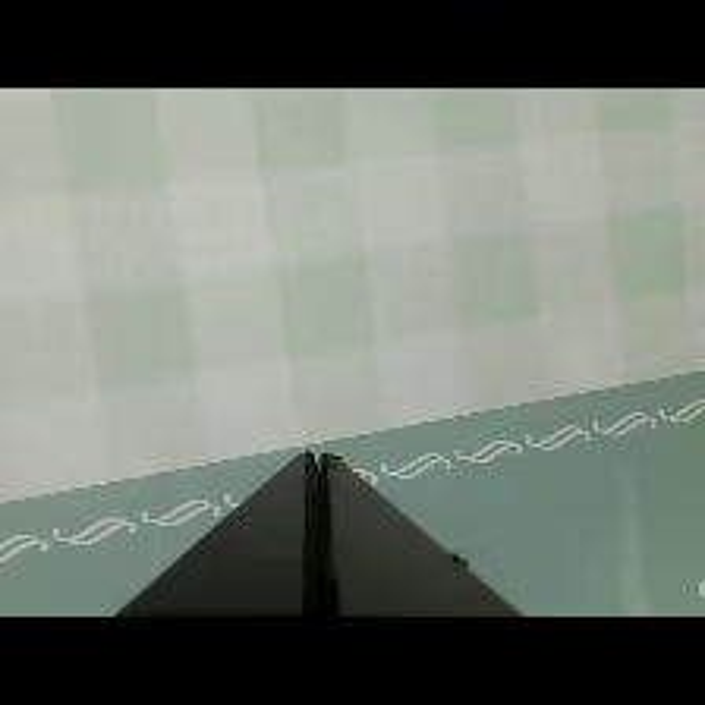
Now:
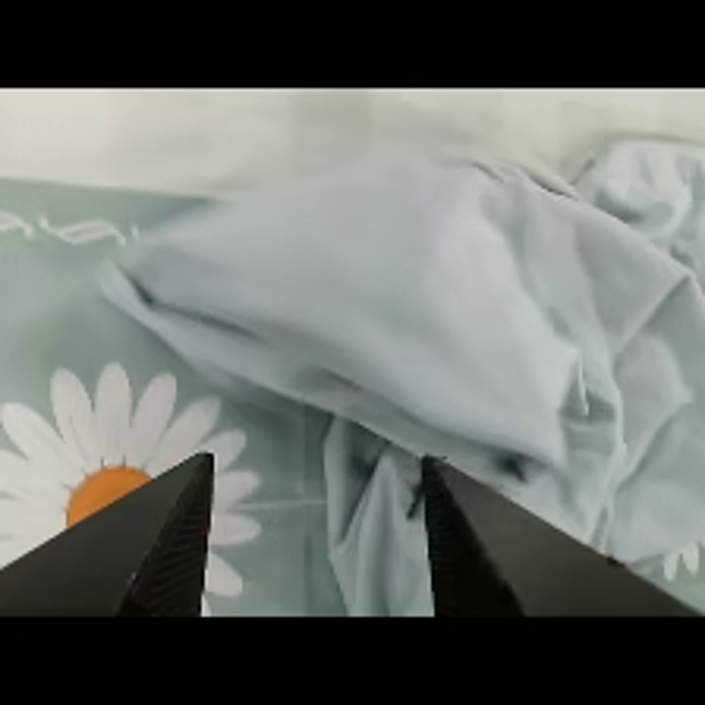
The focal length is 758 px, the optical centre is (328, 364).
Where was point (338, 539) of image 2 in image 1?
out of view
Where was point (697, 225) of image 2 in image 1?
out of view
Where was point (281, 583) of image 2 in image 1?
out of view
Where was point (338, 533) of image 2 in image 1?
out of view
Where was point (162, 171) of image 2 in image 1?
[167, 454]
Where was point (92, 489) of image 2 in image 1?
out of view
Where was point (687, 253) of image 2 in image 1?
out of view
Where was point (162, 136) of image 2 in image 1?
[161, 420]
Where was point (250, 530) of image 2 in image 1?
out of view
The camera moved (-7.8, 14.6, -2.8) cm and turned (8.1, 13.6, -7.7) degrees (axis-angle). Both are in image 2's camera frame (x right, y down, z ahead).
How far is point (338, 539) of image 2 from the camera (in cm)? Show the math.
Same point in image 1: out of view, so can't triangulate
Depth by eye ≈ 34.1 cm
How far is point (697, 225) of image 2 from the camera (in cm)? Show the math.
Same point in image 1: out of view, so can't triangulate
Depth by eye ≈ 45.4 cm
